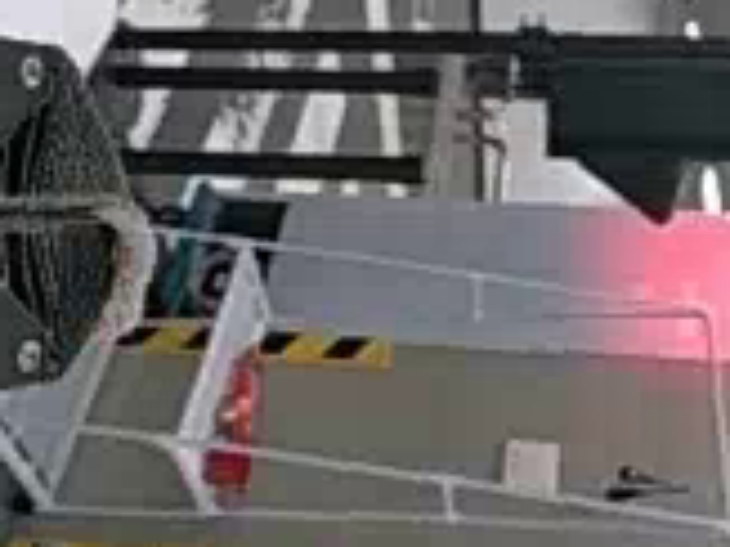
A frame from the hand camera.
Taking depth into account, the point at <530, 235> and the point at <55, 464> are 1.37 m apart.
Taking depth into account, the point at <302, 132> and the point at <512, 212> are 2.30 m apart.
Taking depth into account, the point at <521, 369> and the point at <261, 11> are 2.09 m apart.
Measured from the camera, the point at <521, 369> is 2.45 m away.
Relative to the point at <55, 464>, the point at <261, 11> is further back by 1.56 m.
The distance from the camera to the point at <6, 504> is 2.28 m.
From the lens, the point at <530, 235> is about 2.76 m away.
